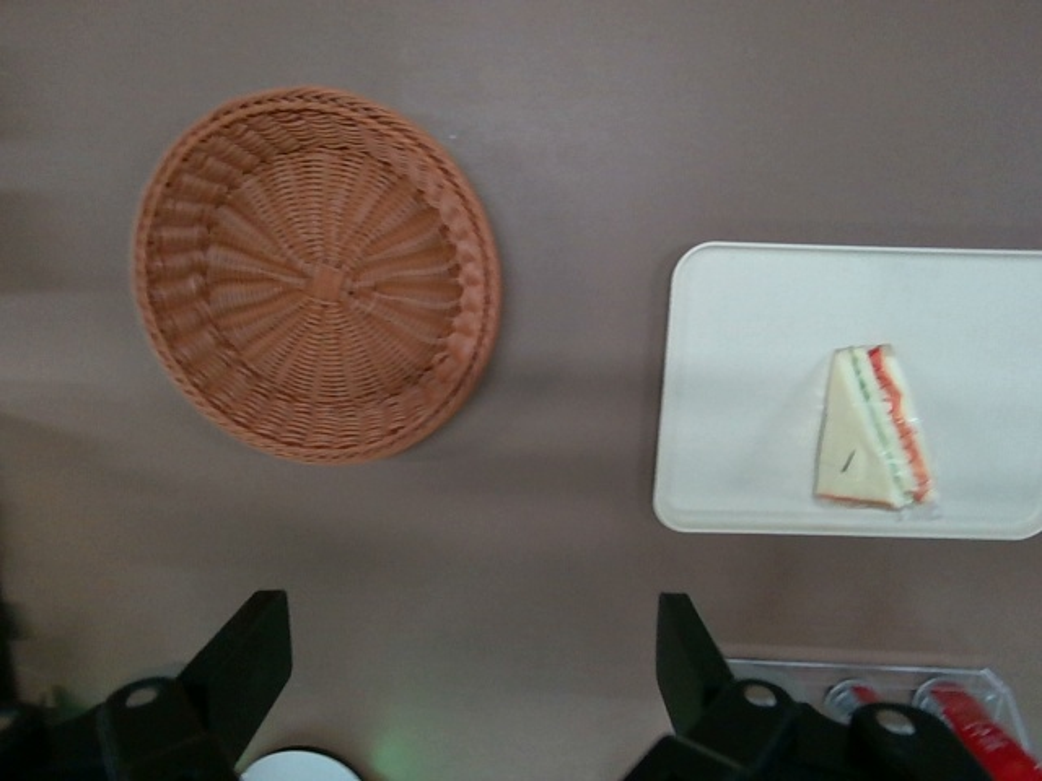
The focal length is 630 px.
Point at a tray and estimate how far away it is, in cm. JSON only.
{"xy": [761, 313], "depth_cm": 54.8}
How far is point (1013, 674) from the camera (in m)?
0.642
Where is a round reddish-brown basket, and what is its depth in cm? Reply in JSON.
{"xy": [316, 264], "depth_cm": 52.8}
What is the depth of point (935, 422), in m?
0.573
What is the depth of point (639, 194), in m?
0.526
